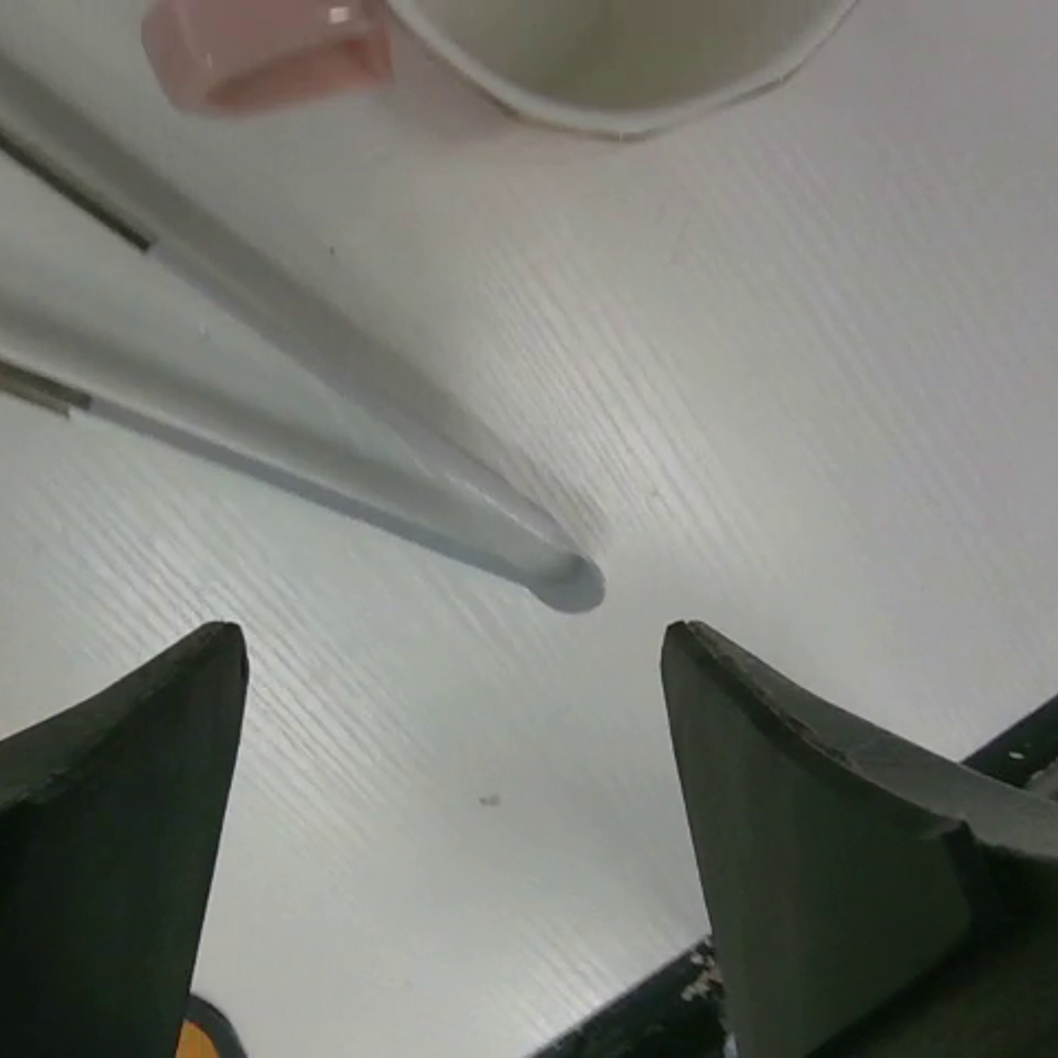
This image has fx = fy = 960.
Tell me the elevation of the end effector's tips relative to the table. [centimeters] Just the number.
12.5
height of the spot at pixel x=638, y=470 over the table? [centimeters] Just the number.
0.0
